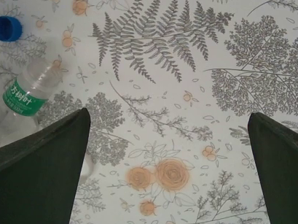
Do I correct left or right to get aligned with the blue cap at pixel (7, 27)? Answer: left
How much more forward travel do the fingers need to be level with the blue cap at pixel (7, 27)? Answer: about 193 millimetres
